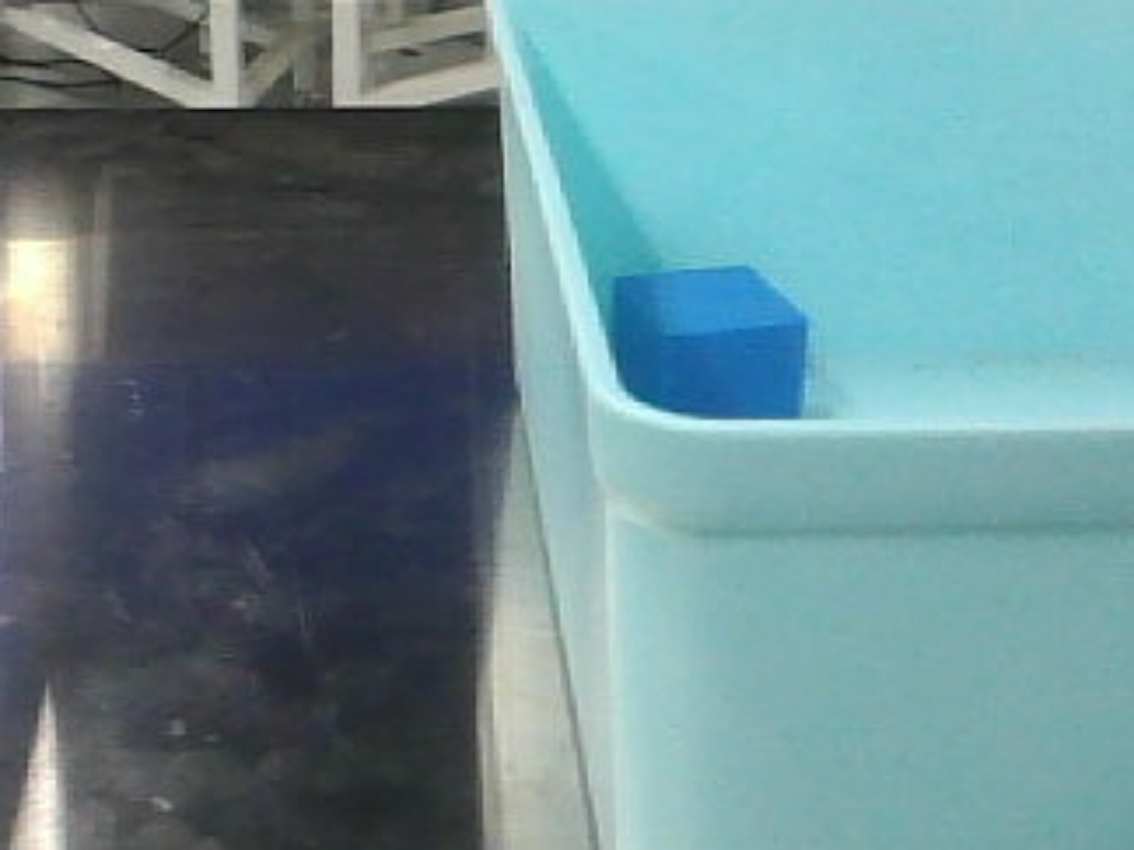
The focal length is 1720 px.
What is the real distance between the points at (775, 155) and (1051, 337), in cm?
8.9
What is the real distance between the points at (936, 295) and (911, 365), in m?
0.019
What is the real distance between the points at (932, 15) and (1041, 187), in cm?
5.2
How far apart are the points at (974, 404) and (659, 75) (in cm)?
11.4
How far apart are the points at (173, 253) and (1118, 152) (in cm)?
37.4
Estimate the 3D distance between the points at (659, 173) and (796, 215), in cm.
3.6
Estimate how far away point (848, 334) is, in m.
0.440
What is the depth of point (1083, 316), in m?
0.443
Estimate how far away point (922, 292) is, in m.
0.437
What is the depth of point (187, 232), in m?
0.689
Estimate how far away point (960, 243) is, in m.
0.434
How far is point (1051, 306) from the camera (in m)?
0.441
